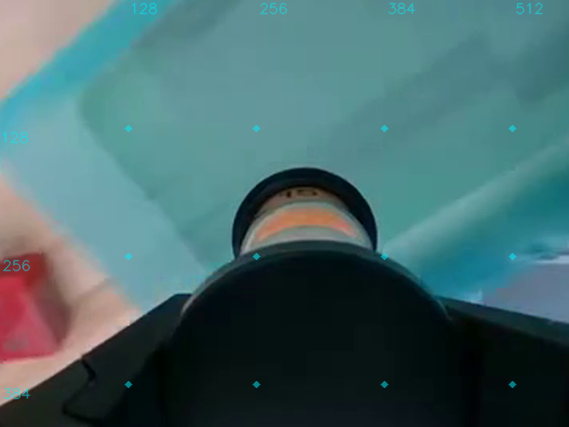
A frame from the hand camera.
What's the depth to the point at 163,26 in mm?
246mm.

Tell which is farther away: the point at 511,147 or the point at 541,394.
The point at 511,147.

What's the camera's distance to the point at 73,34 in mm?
246mm.

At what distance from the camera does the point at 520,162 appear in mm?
276mm.

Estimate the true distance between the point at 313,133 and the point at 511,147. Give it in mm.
102mm.

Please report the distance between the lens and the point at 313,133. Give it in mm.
269mm.

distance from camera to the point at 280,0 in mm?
244mm.

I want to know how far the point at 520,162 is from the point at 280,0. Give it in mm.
149mm.

